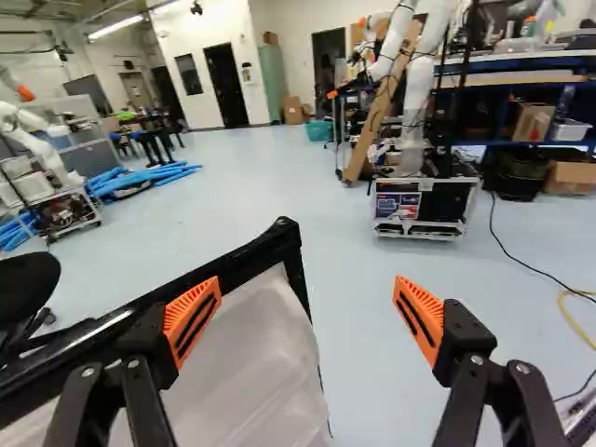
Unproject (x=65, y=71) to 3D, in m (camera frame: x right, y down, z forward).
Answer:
(-6.989, -4.690, 6.029)

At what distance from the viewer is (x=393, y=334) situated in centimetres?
97.5

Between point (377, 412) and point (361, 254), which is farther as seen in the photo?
point (361, 254)

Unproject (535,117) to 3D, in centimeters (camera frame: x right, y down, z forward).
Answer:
(172.9, -88.1, 163.1)

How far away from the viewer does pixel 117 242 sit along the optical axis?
1.91 m

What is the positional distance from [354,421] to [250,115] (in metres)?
7.48

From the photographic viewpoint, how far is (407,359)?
0.88 m

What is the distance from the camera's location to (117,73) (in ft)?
22.36

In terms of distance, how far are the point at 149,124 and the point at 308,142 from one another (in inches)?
153.33

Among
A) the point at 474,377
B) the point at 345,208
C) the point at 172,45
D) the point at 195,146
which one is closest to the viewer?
the point at 474,377

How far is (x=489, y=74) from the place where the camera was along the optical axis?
5.064 ft

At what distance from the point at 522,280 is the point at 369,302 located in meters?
0.81

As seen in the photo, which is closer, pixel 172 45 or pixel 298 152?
pixel 298 152

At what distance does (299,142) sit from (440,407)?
4.42 metres

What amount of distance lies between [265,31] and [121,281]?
7.35 meters

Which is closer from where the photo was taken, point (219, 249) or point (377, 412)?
point (377, 412)

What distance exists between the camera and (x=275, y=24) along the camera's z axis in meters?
5.97

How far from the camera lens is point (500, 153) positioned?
191.4 centimetres

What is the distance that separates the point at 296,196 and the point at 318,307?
54.65 inches

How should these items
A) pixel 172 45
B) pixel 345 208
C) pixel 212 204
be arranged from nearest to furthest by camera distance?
1. pixel 345 208
2. pixel 212 204
3. pixel 172 45

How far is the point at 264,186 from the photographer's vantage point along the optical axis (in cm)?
261.6

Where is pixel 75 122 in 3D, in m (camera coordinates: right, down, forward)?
(-2.131, -1.022, 1.966)

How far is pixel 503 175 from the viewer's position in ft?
5.99
